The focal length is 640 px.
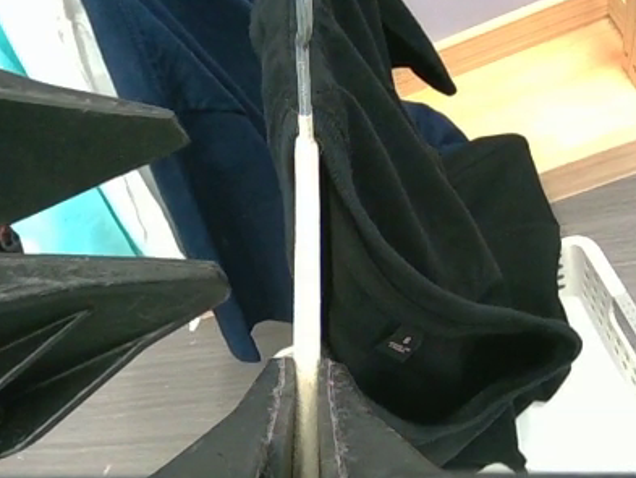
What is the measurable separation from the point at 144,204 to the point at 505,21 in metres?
0.54

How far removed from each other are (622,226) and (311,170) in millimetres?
521

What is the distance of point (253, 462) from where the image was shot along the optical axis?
0.08 m

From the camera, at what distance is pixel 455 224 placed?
0.930 feet

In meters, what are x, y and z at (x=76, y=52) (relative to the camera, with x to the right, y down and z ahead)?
(-0.125, -0.096, 0.338)

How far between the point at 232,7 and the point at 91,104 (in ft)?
0.94

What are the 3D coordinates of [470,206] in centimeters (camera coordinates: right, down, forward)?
(13.3, -2.7, 56.0)

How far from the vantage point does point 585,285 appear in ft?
1.79

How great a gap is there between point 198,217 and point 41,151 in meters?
0.19

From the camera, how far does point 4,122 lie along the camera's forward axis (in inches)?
7.24

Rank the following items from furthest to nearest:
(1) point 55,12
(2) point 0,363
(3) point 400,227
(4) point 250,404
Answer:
1. (1) point 55,12
2. (3) point 400,227
3. (2) point 0,363
4. (4) point 250,404

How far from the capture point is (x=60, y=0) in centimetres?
32.7

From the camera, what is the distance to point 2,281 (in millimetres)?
141

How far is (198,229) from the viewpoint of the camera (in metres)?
0.39

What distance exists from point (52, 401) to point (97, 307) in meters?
0.04

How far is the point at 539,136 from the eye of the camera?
0.69 metres

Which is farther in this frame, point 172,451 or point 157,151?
point 172,451

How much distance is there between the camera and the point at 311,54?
203mm

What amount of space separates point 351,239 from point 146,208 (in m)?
0.21

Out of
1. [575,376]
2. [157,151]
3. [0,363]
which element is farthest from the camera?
[575,376]

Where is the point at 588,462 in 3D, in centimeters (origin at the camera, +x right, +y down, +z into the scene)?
(21.7, 17.9, 49.5)

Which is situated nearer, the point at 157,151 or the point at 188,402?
the point at 157,151

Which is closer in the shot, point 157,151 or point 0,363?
point 0,363
